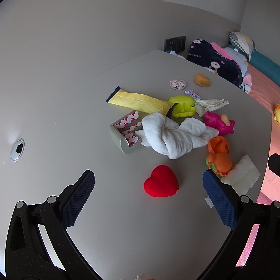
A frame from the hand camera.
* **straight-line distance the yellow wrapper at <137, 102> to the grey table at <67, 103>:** 19 cm.
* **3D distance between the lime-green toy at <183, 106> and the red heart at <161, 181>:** 15 cm.
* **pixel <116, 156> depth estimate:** 22 cm.
